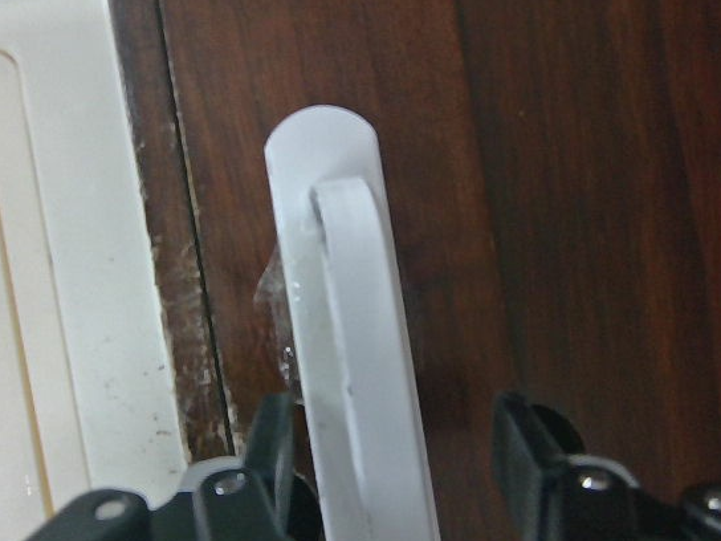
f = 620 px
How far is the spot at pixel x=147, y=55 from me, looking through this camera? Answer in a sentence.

As far as I can tell, the spot at pixel x=147, y=55 is 16.7 cm from the camera.

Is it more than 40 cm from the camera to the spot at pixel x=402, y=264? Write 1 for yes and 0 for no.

0

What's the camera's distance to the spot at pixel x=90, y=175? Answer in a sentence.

The camera is separated from the spot at pixel x=90, y=175 by 17.6 cm.

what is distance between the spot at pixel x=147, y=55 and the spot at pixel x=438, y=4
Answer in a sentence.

The distance of the spot at pixel x=147, y=55 from the spot at pixel x=438, y=4 is about 8.1 cm.

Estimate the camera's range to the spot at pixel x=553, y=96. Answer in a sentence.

Looking through the camera, the spot at pixel x=553, y=96 is about 17.9 cm away.

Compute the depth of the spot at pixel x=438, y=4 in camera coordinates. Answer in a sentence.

The spot at pixel x=438, y=4 has a depth from the camera of 17.2 cm.

